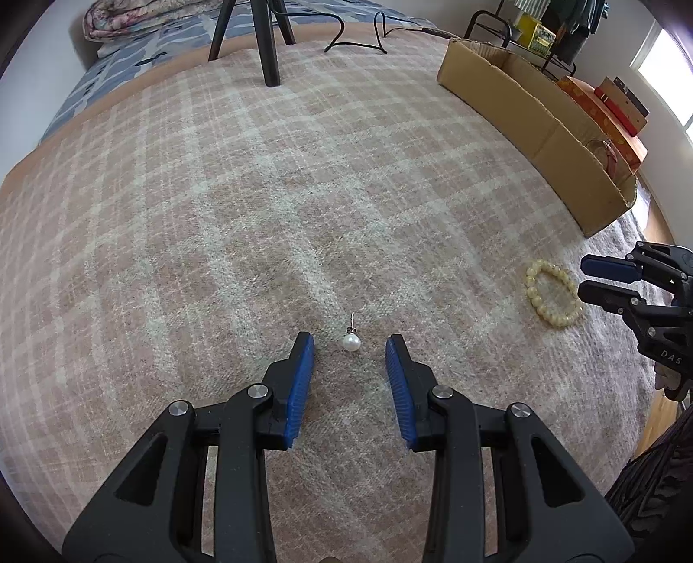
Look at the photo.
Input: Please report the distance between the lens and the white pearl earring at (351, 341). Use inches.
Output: Approx. 4.9 in.
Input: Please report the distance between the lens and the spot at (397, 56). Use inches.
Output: Approx. 10.6 in.
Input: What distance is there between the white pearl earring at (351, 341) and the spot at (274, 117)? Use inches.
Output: Approx. 7.1 in.
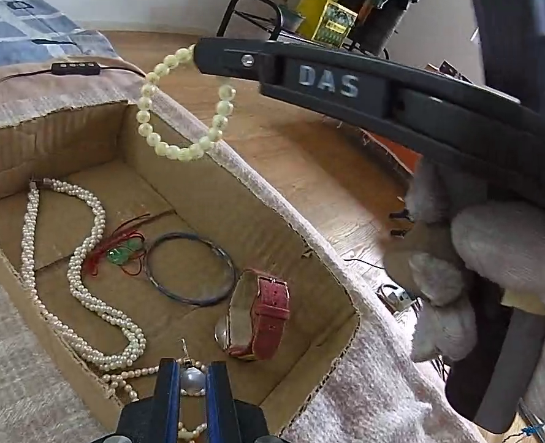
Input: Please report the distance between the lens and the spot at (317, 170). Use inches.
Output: Approx. 51.0 in.
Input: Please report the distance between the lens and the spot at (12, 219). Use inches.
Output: Approx. 9.0 in.
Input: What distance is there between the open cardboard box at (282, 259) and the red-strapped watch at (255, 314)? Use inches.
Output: Approx. 3.0 in.
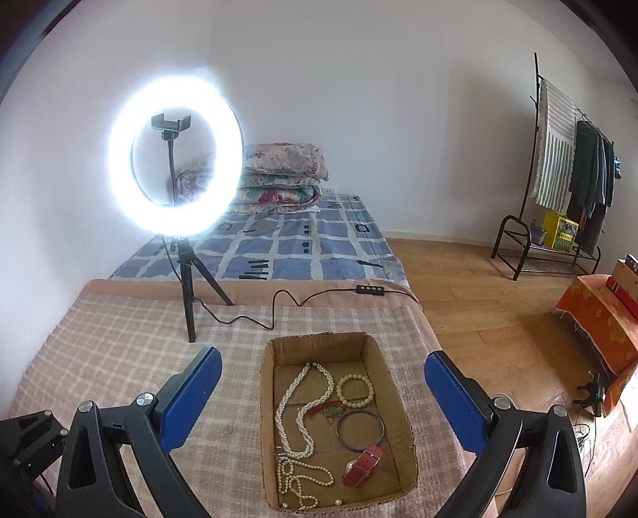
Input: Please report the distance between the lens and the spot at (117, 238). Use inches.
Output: Approx. 26.5 in.
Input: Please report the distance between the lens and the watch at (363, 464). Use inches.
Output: Approx. 8.1 in.
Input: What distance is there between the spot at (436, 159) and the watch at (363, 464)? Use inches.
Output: Approx. 68.2 in.
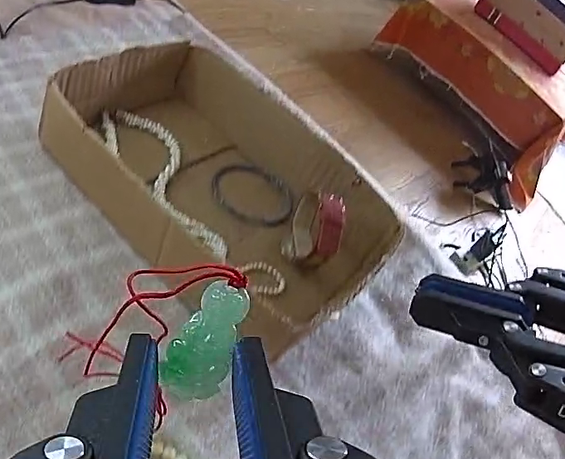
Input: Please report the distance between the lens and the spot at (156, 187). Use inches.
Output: Approx. 15.0 in.
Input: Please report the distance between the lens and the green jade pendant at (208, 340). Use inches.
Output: Approx. 5.1 in.
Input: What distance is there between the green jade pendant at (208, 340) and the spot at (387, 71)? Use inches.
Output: Approx. 68.1 in.
